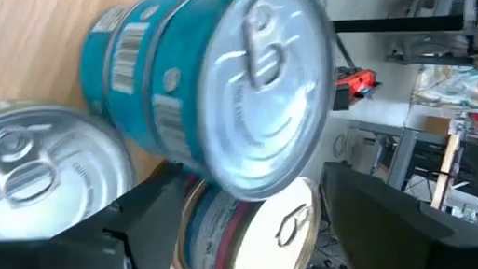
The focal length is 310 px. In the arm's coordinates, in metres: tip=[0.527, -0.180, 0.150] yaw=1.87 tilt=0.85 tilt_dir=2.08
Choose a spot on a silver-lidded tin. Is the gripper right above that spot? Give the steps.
Silver-lidded tin: pixel (16, 175)
Going straight down, the gripper lands at: (235, 174)
Gap right in the image ≈ -0.054 m
Gap up in the image ≈ -0.001 m
Image right, in the arm's axes = (cos(yaw), sin(yaw)) = (cos(1.87), sin(1.87)) = (-0.295, 0.956)
Image up, in the arm's axes = (-sin(yaw), cos(yaw)) = (-0.956, -0.295)
Move = gap right · image right + gap up · image up = -0.054 · (-0.295, 0.956) + (-0.001) · (-0.956, -0.295) = (0.017, -0.051) m
Goal = tip + move = (0.527, -0.180) + (0.017, -0.051) = (0.544, -0.231) m
Length of the move = √(0.017² + (-0.051)²) = 0.054 m
Lined up (within 0.02 m)? 0.054 ≥ 0.02, so no
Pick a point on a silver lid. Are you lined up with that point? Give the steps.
Silver lid: pixel (267, 81)
Going straight down, the gripper lands at: (235, 174)
Gap right in the image ≈ 0.017 m
Gap up in the image ≈ 0.034 m
Image right, in the arm's axes = (cos(yaw), sin(yaw)) = (cos(1.87), sin(1.87)) = (-0.295, 0.956)
Image up, in the arm's axes = (-sin(yaw), cos(yaw)) = (-0.956, -0.295)
Move = gap right · image right + gap up · image up = 0.017 · (-0.295, 0.956) + 0.034 · (-0.956, -0.295) = (-0.038, 0.006) m
Goal = tip + move = (0.527, -0.180) + (-0.038, 0.006) = (0.489, -0.174) m
Length of the move = √((-0.038)² + 0.006²) = 0.038 m
Lined up (within 0.02 m)? 0.038 ≥ 0.02, so no
